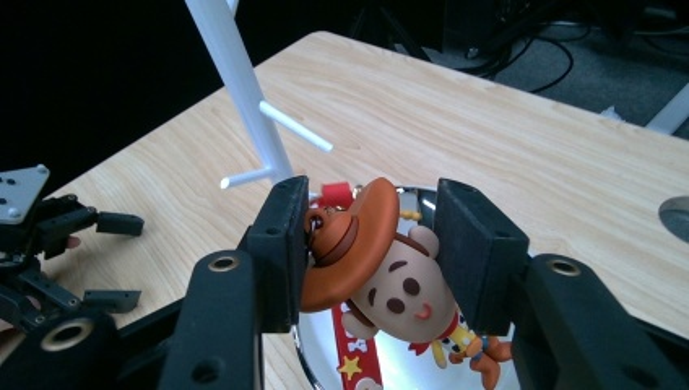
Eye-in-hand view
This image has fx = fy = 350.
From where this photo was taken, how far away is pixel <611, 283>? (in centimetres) roughly 24.4 centimetres
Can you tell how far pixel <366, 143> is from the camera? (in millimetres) roughly 388 millimetres
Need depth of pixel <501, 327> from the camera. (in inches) roughly 3.1 inches
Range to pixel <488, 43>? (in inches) roughly 54.8 inches
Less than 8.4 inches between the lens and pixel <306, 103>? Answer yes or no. no
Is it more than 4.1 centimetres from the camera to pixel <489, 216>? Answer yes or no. yes
